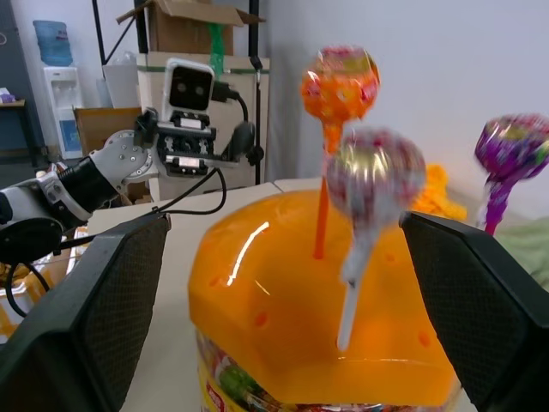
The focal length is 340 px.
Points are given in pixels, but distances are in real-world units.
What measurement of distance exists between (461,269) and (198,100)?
298mm

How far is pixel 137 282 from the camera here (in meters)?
0.077

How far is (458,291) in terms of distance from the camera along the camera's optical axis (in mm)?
73

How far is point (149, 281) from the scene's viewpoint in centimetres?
8.5

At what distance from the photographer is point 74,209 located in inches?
13.31

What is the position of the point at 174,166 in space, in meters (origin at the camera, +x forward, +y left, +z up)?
(0.302, 0.085, 0.034)

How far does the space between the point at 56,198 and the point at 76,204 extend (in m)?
0.019

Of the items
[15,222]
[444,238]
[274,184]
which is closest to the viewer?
[444,238]

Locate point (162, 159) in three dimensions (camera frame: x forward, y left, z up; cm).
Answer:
(30.3, 9.6, 4.2)

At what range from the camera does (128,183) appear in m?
0.353

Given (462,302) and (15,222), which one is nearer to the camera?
(462,302)

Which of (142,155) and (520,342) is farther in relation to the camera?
(142,155)

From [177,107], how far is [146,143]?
0.046 m

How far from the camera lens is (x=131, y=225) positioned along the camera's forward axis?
0.277ft

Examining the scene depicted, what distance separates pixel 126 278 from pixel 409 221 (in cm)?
7.7

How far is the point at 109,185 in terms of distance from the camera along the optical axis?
13.68 inches

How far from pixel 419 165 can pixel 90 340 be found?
0.098m

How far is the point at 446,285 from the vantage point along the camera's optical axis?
3.09 inches

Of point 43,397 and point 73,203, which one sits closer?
point 43,397

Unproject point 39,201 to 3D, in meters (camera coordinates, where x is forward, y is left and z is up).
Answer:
(0.328, 0.226, 0.004)

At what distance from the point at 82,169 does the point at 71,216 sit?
0.049 metres

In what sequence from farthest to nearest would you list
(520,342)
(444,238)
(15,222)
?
(15,222) → (444,238) → (520,342)

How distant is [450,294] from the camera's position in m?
0.076
